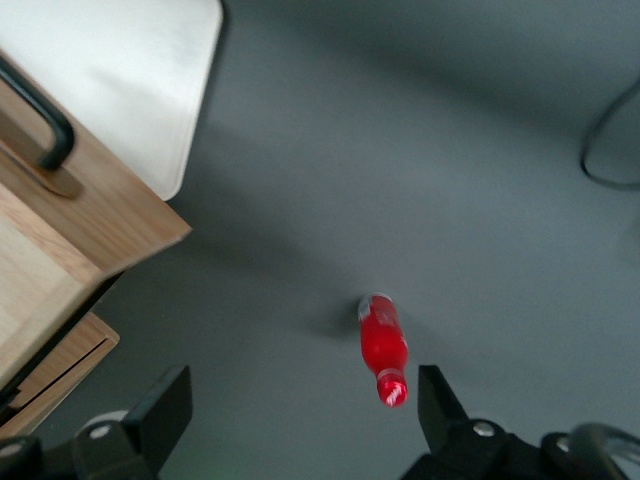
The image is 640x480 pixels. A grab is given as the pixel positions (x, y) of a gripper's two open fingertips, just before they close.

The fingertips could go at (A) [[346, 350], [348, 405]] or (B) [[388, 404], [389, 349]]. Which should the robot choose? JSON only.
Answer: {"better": "B", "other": "misses"}

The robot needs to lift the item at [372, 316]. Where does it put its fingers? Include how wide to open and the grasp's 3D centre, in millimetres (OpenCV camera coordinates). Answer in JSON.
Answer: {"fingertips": [[362, 363], [420, 382]], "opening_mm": 62, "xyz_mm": [68, 134, 388]}

